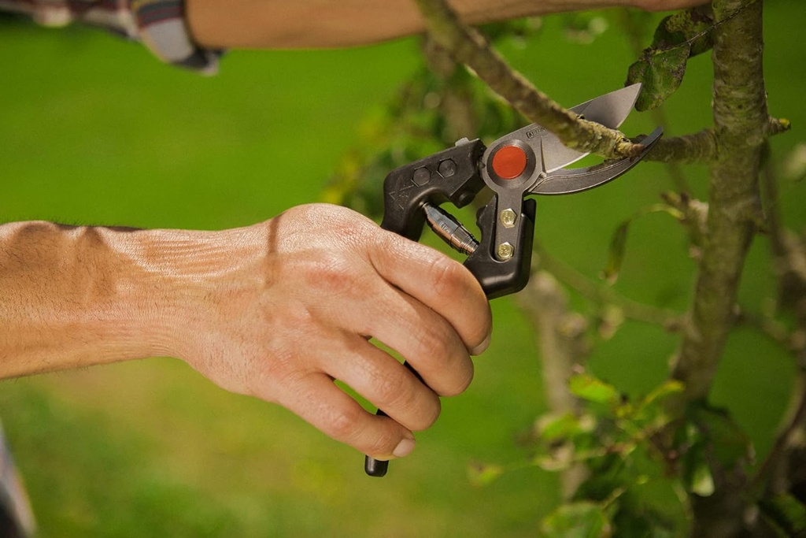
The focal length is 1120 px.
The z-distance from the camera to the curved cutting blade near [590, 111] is 49.3 centimetres.
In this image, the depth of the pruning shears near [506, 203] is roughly 51.1 centimetres.
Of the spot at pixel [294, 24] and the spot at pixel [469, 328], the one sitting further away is the spot at pixel [294, 24].
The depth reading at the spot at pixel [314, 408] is 49.2 centimetres.
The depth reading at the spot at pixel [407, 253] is 48.5 centimetres.
